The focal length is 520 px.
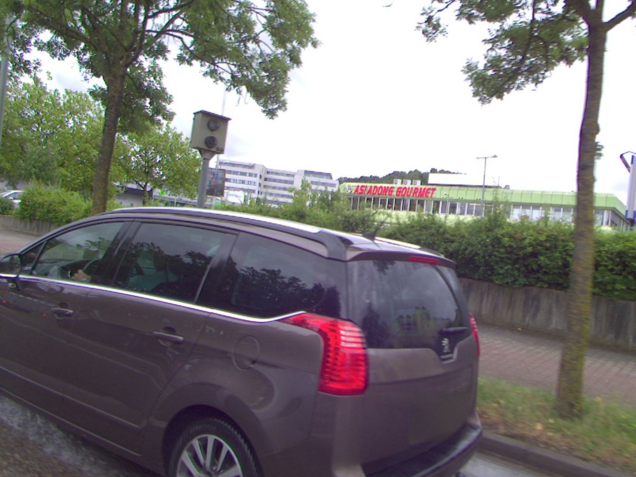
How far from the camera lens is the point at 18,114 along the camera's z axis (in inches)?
1863

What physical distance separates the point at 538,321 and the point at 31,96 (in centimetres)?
4692

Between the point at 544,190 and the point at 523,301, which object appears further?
the point at 544,190

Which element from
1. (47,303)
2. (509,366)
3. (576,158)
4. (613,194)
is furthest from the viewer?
(613,194)

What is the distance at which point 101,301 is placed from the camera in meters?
3.23

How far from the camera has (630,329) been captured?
9.23 meters

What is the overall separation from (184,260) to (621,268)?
29.4 ft

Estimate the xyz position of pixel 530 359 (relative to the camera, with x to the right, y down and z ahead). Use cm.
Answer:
(329, 180, 772)

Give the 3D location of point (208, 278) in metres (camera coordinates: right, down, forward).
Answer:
(-0.65, 0.24, 3.30)

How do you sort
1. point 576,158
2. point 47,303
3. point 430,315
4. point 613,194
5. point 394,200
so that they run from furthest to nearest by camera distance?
point 394,200 > point 613,194 > point 576,158 > point 47,303 > point 430,315

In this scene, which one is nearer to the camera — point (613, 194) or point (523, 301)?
point (523, 301)

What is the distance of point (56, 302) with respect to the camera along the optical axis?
3488mm

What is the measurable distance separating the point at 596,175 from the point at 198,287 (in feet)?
12.2

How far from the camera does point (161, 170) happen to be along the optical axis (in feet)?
187

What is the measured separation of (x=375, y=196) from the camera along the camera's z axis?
2657 inches

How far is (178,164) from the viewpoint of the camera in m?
56.8

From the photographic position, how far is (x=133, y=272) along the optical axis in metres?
3.13

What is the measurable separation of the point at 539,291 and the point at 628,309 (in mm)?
1760

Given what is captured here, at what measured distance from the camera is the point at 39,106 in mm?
47371

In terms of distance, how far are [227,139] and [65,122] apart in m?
45.3

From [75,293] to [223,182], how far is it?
14.5m

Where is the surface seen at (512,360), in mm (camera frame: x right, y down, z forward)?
(2959, 1792, 7592)

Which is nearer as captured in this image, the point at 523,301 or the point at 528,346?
the point at 528,346
